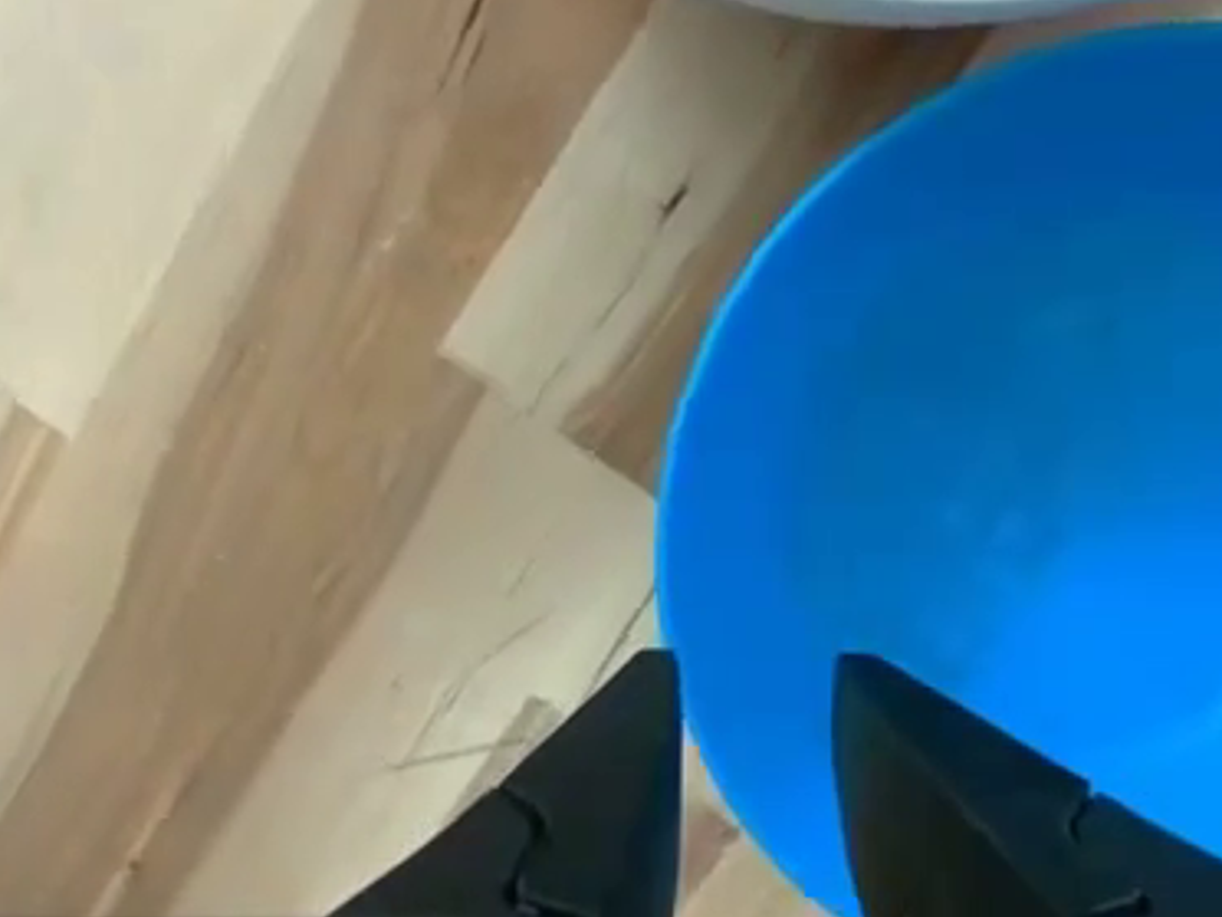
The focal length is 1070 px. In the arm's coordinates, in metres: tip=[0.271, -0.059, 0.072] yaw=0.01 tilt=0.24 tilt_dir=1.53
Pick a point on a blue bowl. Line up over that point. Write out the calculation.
Blue bowl: pixel (1174, 488)
Spot straight below the gripper: (728, 639)
Offset right in the image ≈ 0.070 m
Offset up in the image ≈ 0.018 m
Image right, in the arm's axes = (cos(yaw), sin(yaw)) = (cos(0.01), sin(0.01)) = (1.000, 0.010)
Image up, in the arm's axes = (-sin(yaw), cos(yaw)) = (-0.010, 1.000)
Move = offset right × image right + offset up × image up = 0.070 × (1.000, 0.010) + 0.018 × (-0.010, 1.000) = (0.070, 0.019) m
Goal = tip + move = (0.271, -0.059) + (0.070, 0.019) = (0.341, -0.040) m
Distance to move = √(0.070² + 0.019²) = 0.073 m
Lined up before the move (within 0.02 m)? 0.073 ≥ 0.02, so no
